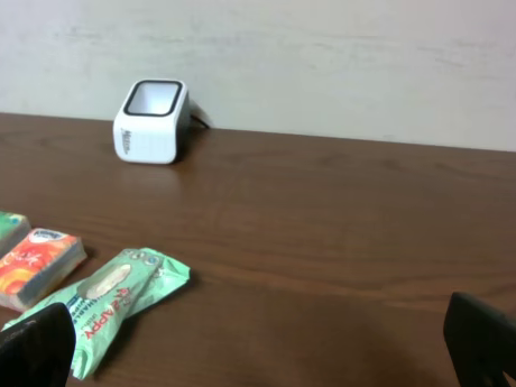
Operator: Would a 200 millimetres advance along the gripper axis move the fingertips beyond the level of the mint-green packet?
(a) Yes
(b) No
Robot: a
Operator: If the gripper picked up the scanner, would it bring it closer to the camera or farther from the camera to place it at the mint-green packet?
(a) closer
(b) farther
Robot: a
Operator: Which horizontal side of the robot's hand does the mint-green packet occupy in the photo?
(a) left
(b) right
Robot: a
